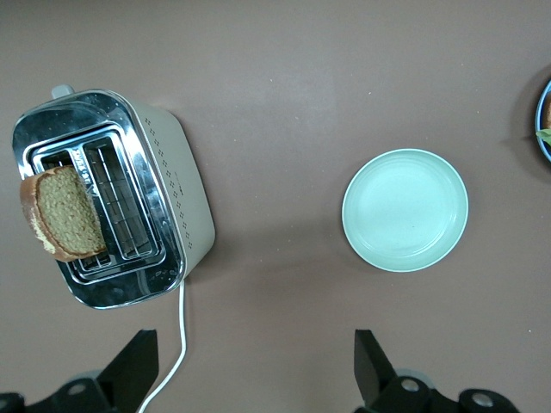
Input: How far to go forward till I'm level with the toaster at 126,148 (cm)? Tell me briefly.
Output: 21.4 cm.
Input: How much more must the gripper move forward for its fingers to be level with the blue plate at 406,201 (cm)? Tell me briefly.
Output: About 38.5 cm, forward only.
Input: Distance between end-effector fingertips and the slice at 58,208 (cm)? Tell me briefly.
Output: It's 30.5 cm.
